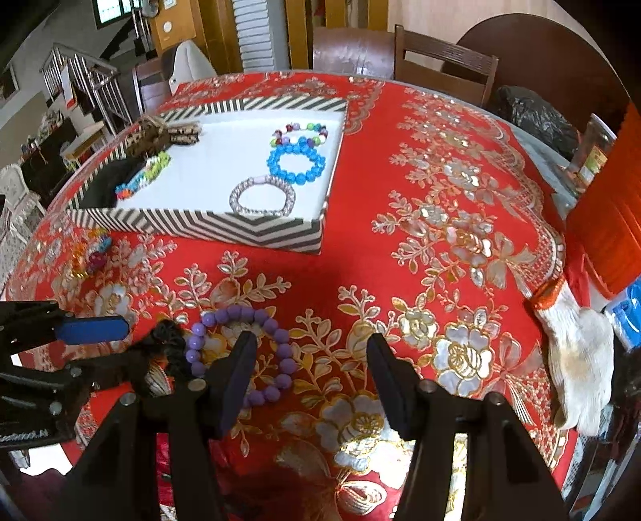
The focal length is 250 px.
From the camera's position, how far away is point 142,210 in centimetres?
16.0

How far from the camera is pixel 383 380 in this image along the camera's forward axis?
90 mm

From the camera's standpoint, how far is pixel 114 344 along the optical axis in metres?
0.142

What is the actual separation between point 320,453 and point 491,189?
0.304 m

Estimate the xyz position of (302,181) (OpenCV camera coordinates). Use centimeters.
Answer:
(-0.7, -8.4, 21.1)

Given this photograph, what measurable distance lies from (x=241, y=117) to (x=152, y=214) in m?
0.224

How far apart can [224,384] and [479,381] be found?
153 mm

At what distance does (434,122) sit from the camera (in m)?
0.299

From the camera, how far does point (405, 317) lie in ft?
0.489

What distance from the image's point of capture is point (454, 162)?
23.8cm

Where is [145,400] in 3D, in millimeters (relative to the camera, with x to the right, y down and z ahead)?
(-59, 46, 65)

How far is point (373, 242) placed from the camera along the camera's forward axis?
0.180m

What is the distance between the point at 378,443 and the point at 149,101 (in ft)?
4.681

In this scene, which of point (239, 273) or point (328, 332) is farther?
point (239, 273)

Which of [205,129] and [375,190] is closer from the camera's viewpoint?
[375,190]

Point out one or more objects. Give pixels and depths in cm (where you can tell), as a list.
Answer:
- desk [440, 224]: 18.8 cm
- purple bead bracelet [284, 350]
- striped tray [224, 230]: 16.5 cm
- white glove [576, 364]

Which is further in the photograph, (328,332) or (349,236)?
(349,236)

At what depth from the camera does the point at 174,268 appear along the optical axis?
17.5 cm
